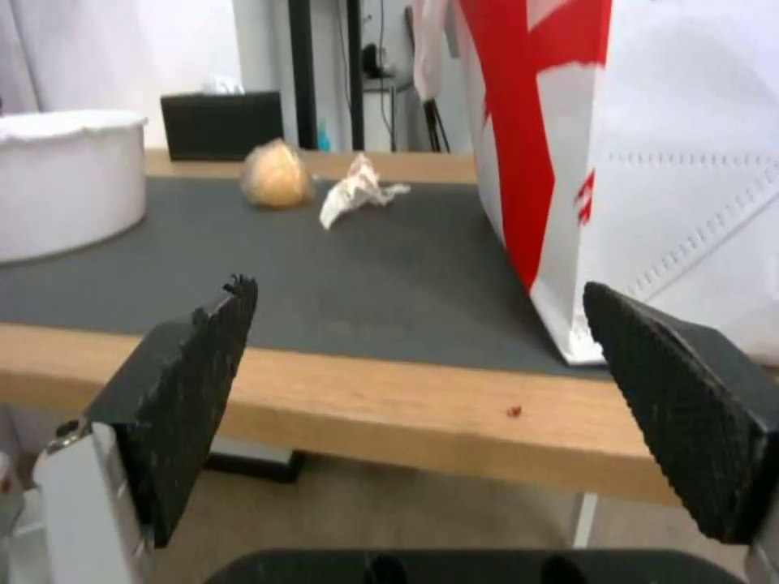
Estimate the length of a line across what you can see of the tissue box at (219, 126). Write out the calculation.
Physical span ≈ 23.3 cm
Endpoints: (165, 128), (281, 125)
Apparent span = √((281 − 165)² + (128 − 125)²) = 116 px
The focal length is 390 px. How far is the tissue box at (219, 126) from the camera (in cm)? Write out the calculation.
Distance from the camera = focal length × physical span ÷ apparent span = 390 × 23.3 ÷ 116 = 78.3 cm
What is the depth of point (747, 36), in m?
0.191
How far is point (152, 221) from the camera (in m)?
0.488
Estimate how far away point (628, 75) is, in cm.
20.4
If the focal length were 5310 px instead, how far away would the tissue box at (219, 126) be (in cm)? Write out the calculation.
Distance from the camera = focal length × physical span ÷ apparent span = 5310 × 23.3 ÷ 116 = 1066.6 cm
